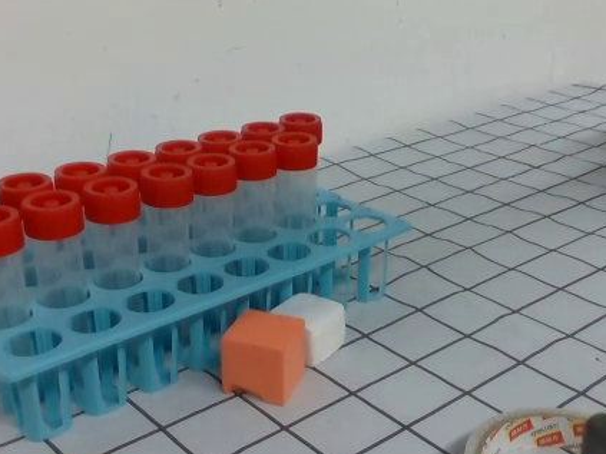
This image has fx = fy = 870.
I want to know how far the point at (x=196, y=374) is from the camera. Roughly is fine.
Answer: about 51 centimeters
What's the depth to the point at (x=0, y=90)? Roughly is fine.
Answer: about 64 centimeters
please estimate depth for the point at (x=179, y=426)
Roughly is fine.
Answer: about 46 centimeters
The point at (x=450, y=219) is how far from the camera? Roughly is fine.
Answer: about 73 centimeters
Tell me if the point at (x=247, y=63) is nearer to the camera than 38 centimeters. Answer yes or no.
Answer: no
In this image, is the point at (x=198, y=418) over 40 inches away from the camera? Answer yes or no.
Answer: no
